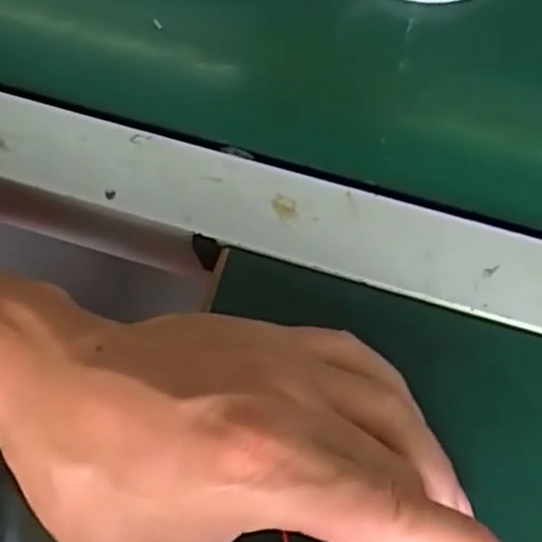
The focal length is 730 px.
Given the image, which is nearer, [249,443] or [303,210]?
[249,443]

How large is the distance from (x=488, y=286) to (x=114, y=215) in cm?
15.8

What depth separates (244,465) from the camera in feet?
0.687

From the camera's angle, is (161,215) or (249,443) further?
(161,215)

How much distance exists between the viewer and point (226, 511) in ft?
0.702

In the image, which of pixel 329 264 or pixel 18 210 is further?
pixel 18 210

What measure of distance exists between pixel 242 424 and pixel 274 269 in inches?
3.74

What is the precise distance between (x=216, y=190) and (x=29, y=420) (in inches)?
4.98

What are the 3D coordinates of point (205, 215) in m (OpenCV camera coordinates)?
(-0.028, -0.023, 0.303)

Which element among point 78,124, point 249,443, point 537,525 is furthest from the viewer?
point 78,124

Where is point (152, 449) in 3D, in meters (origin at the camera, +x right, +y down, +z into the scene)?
(-0.035, 0.053, 0.216)

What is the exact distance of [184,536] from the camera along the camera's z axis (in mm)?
221

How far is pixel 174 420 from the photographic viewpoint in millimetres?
218

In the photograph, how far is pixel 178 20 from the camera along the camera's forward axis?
1.071 m

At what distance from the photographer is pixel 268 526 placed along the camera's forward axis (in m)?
0.215

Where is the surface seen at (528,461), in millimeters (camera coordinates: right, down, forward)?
(101, 75, 292)

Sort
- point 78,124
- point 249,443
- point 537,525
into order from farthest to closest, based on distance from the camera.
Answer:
point 78,124 > point 537,525 > point 249,443

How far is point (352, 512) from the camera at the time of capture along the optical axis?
0.211 m

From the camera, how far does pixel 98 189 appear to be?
11.92 inches

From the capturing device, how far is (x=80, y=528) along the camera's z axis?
228 millimetres

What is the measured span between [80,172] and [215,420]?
0.457ft

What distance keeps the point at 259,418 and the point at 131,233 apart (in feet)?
0.420

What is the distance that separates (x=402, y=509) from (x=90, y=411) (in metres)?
0.097
